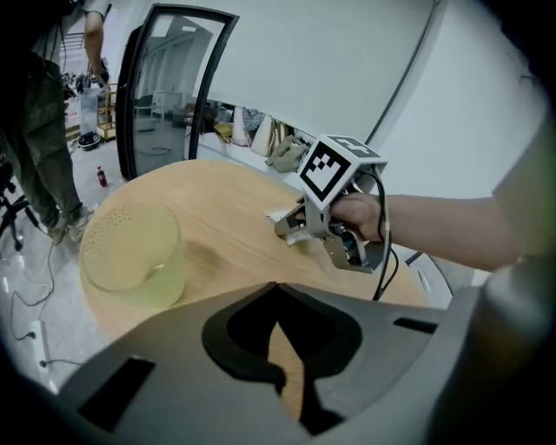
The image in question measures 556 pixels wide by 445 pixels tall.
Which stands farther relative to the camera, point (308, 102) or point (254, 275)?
point (308, 102)

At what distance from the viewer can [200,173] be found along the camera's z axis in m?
0.30

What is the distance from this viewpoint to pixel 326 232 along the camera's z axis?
0.15 metres

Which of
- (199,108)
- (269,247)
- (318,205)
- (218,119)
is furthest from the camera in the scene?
(218,119)

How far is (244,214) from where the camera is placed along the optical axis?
26.0 centimetres

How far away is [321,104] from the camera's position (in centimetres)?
68.6

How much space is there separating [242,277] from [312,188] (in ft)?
0.48

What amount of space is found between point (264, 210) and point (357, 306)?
0.833 ft

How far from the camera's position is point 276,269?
199mm

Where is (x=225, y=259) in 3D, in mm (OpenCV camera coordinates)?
(-74, 58, 177)

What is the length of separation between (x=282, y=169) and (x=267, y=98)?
0.58 m

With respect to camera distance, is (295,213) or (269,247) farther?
(269,247)

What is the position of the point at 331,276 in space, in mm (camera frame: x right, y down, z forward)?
(105, 112, 231)

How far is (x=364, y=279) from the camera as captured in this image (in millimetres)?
261

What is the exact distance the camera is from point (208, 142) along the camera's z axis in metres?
0.82

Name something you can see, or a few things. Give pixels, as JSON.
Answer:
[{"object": "translucent yellow-green cup", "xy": [135, 253]}]

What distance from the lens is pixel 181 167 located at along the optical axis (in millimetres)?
289

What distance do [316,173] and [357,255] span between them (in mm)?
112
